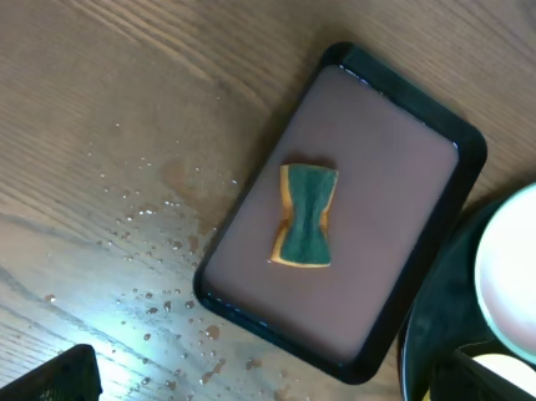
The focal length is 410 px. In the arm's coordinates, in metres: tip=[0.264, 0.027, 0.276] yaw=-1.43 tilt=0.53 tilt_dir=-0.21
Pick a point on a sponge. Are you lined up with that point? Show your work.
Sponge: pixel (308, 181)
Where the gripper would land: (203, 272)
Offset right in the picture ≈ 0.091 m
Offset up in the picture ≈ 0.084 m
Picture right, in the arm's axes = (cos(yaw), sin(yaw)) = (cos(-1.43), sin(-1.43)) = (0.140, -0.990)
Picture up, in the arm's axes = (-sin(yaw), cos(yaw)) = (0.990, 0.140)
Move = offset right × picture right + offset up × picture up = 0.091 × (0.140, -0.990) + 0.084 × (0.990, 0.140) = (0.096, -0.078) m
Goal = tip + move = (0.264, 0.027) + (0.096, -0.078) = (0.360, -0.051) m
Distance to move = √(0.096² + (-0.078)²) = 0.124 m
Lined up (within 0.02 m)? 0.124 ≥ 0.02, so no
